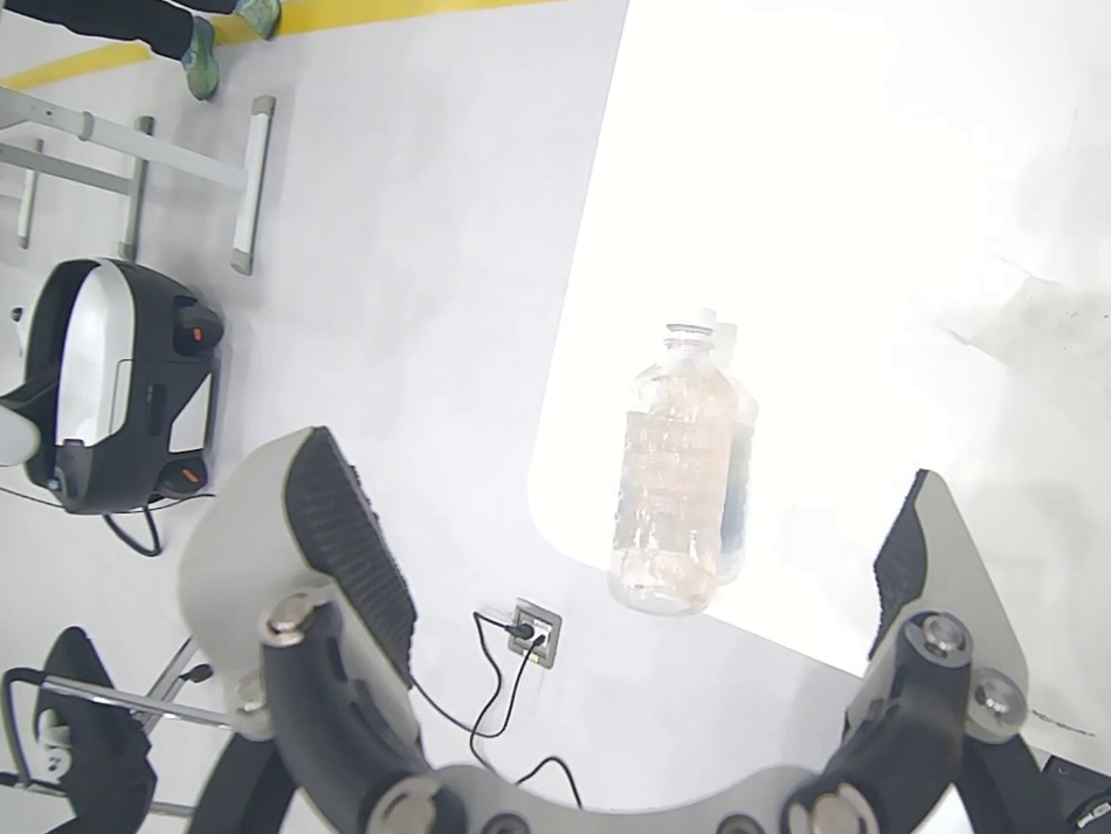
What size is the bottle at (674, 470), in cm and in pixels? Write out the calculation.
True span ≈ 18.6 cm
Endpoints: (658, 613), (692, 312)
Apparent span = √((692 - 658)² + (613 - 312)²) = 303 px
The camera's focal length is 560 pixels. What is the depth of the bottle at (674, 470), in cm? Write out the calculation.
Distance = focal length × true span / apparent span = 560 × 18.6 / 303 = 34.4 cm
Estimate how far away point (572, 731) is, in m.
1.14
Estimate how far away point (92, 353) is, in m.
1.32
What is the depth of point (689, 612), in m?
0.33
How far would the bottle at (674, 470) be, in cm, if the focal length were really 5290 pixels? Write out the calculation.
Distance = focal length × true span / apparent span = 5290 × 18.6 / 303 = 324.7 cm
